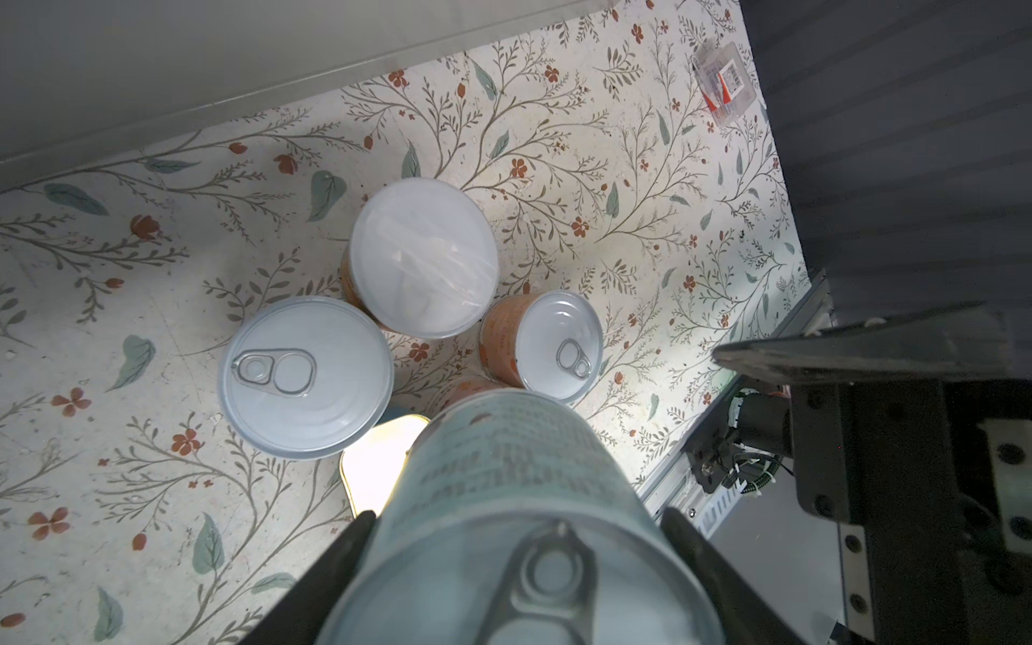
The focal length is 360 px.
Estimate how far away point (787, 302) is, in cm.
51.6
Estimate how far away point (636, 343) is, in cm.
37.2
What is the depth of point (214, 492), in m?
0.207
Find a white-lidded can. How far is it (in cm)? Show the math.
Location: (306, 368)
Edge pixels: (253, 319), (359, 437)
Size in pixels = √((359 - 253)² + (437 - 319)²) = 159 px
Physical size ≈ 7.3 cm
Depth = focal length × physical size / size in pixels = 360 × 7.3 / 159 = 16.5 cm
